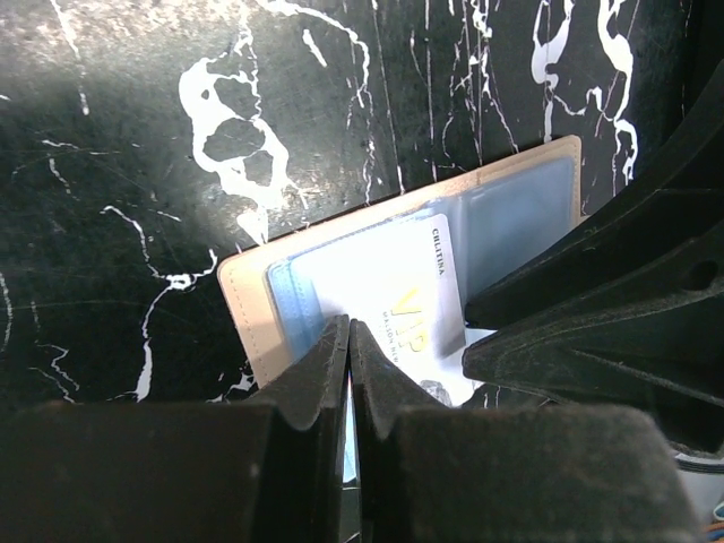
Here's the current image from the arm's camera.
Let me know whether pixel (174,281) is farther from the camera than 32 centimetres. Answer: Nope
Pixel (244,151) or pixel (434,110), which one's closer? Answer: Pixel (244,151)
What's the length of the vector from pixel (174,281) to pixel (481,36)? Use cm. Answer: 13.1 centimetres
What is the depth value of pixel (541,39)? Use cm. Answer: 16.7 centimetres
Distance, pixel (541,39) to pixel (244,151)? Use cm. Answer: 12.3 centimetres
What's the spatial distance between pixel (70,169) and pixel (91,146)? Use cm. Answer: 0.7 centimetres
